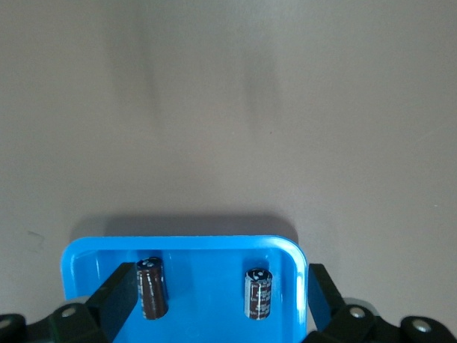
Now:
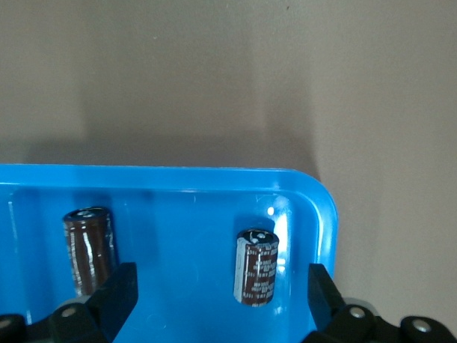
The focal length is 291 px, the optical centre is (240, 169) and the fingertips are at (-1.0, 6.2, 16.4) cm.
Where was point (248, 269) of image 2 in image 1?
[253, 296]
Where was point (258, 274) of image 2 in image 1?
[259, 299]
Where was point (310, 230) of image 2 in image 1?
[291, 271]
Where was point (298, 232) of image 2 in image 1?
[284, 272]
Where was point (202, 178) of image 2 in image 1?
[222, 243]
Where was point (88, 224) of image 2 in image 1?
[150, 271]
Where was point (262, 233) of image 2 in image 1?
[261, 271]
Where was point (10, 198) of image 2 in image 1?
[96, 257]
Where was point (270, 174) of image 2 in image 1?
[263, 238]
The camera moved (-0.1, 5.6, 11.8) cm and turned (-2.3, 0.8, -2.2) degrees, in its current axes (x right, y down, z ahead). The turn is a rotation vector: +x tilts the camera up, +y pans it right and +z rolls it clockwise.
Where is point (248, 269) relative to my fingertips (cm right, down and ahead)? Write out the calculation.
Same point in image 1: (253, 296)
Lens distortion: small
Without the rotation = (253, 296) rotated by (2.3, -0.8, 2.2) degrees = (244, 283)
Shift in y = 283 - 269 = 14 px
Pixels from centre = 283 - 169 = 114 px
Depth = (focal length * move down - pixels from centre * move ahead) / shift = (291 * 5.6 - 114 * 11.8) / 14 = (1629.6 - 1345.2) / 14 = 284.4 / 14 = 20.3 cm
Right of the camera = (x - centre x) * depth / focal length = (248 - 240) * 20.3 / 291 = 0.6 cm
Down from the camera = (y - centre y) * depth / focal length = (269 - 169) * 20.3 / 291 = 7.0 cm
Offset = (right, down, depth) - fingertips = (0.6, 7.0, 20.3) - (-1.0, 6.2, 16.4) = (1.6, 0.8, 3.9) cm
If I closed now, would that point be between the fingertips? no
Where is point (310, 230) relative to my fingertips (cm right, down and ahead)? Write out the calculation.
Same point in image 1: (291, 271)
Lens distortion: small
Without the rotation = (291, 271) rotated by (2.3, -0.8, 2.2) degrees = (283, 260)
Shift in y = 260 - 230 = 30 px
Pixels from centre = 260 - 169 = 91 px
Depth = (focal length * move down - pixels from centre * move ahead) / shift = (291 * 5.6 - 91 * 11.8) / 30 = (1629.6 - 1073.8) / 30 = 555.8 / 30 = 18.5 cm
Right of the camera = (x - centre x) * depth / focal length = (310 - 240) * 18.5 / 291 = 4.5 cm
Down from the camera = (y - centre y) * depth / focal length = (230 - 169) * 18.5 / 291 = 3.9 cm
Offset = (right, down, depth) - fingertips = (4.5, 3.9, 18.5) - (-1.0, 6.2, 16.4) = (5.5, -2.3, 2.1) cm
If I closed now, would that point be between the fingertips? no
